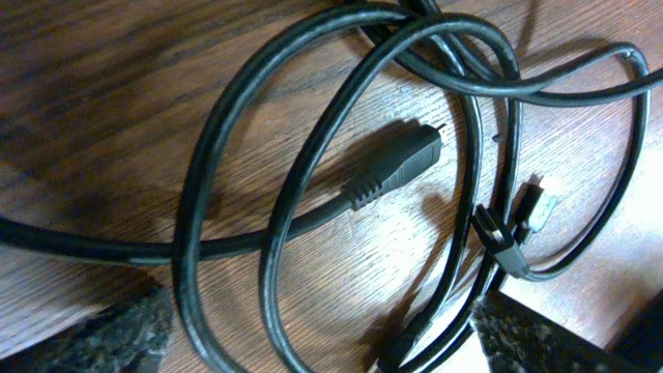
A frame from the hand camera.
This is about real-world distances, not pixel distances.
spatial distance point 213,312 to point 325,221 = 4.6cm.
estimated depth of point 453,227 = 15.0cm.
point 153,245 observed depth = 8.8cm.
